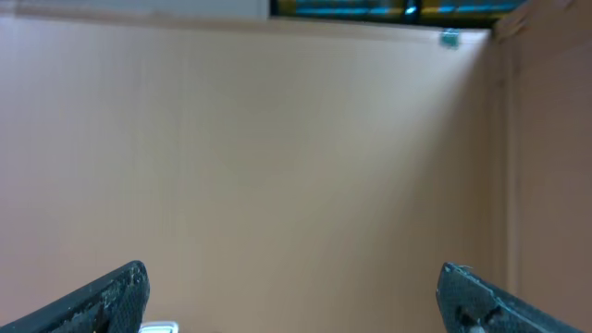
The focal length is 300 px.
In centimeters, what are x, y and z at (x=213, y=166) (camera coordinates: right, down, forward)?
(-17.8, 0.1, 66.8)

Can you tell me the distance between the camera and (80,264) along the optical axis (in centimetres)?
65.1

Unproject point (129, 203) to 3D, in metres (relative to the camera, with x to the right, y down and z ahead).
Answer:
(-0.359, 0.083, 0.657)

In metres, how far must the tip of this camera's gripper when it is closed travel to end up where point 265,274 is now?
0.619

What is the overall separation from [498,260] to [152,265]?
2.620ft

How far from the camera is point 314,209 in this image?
681 mm

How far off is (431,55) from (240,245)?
623 millimetres

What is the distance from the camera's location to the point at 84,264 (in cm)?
65.1

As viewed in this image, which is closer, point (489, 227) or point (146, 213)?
point (146, 213)

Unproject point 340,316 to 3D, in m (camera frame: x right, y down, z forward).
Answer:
(0.109, 0.345, 0.682)

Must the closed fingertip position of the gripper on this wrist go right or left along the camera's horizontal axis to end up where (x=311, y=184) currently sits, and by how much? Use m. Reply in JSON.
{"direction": "right", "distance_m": 0.041}

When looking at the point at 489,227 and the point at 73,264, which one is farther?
the point at 489,227

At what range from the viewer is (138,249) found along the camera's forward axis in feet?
2.162

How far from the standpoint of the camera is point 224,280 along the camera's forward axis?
2.196 feet

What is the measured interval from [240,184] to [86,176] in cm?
33.7

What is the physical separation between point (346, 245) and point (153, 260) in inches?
17.06

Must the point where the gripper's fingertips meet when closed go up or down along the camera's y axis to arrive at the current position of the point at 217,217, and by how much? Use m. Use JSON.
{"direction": "down", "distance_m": 0.082}

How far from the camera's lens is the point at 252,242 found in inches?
26.50

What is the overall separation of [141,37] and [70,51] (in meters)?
0.154

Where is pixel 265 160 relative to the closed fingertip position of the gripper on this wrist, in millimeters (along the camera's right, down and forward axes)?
(-63, -46, 580)

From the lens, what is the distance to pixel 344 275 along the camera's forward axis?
68.4cm

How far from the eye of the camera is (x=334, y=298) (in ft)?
2.236

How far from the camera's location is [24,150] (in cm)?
64.2

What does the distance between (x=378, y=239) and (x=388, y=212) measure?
0.065m

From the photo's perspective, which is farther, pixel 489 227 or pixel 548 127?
pixel 489 227
